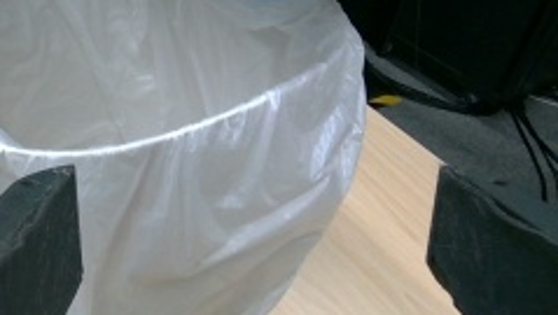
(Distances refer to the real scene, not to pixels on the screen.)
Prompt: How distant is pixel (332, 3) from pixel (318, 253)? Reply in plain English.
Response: Somewhere around 252 mm.

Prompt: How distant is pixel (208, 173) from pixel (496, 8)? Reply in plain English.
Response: Somewhere around 1668 mm.

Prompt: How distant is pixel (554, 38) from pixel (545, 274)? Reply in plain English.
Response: Somewhere around 1850 mm.

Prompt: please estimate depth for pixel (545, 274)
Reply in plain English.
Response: 74 mm from the camera.

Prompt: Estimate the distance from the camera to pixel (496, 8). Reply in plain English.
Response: I'd say 1645 mm.

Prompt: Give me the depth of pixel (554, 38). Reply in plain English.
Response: About 1694 mm from the camera.

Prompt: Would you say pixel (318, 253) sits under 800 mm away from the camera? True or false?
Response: true

